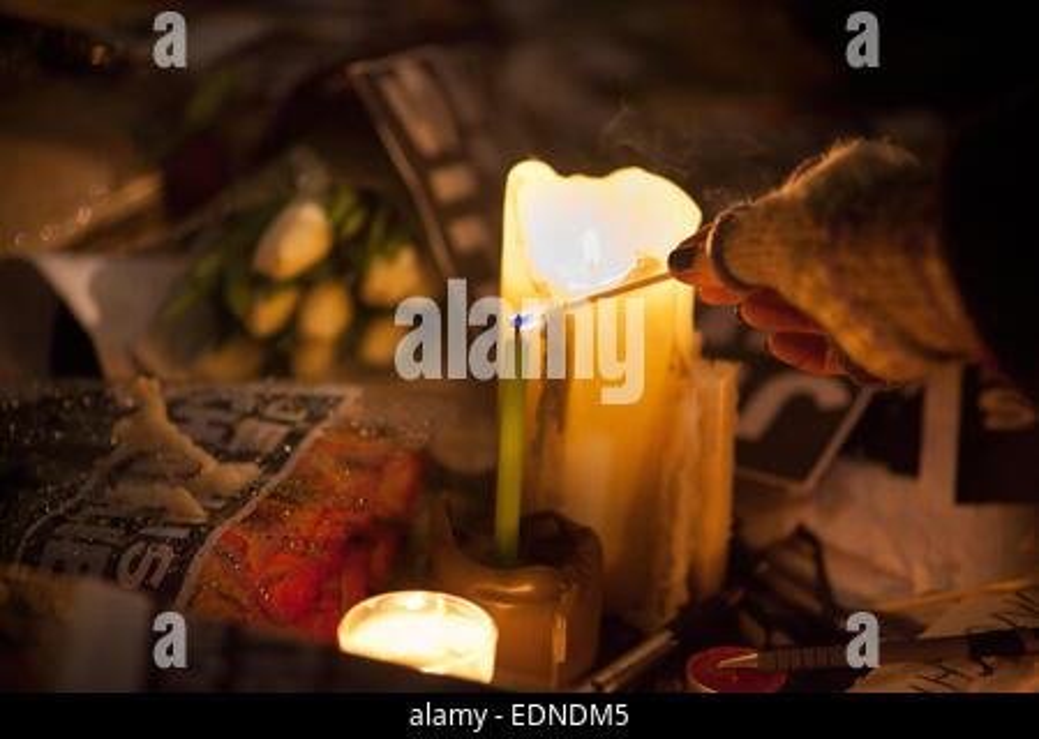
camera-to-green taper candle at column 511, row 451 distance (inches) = 15.3
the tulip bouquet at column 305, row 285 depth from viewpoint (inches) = 21.9
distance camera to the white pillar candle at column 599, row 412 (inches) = 16.9
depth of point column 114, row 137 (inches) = 27.6
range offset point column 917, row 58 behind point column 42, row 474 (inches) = 11.6
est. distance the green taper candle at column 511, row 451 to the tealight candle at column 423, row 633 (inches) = 2.3
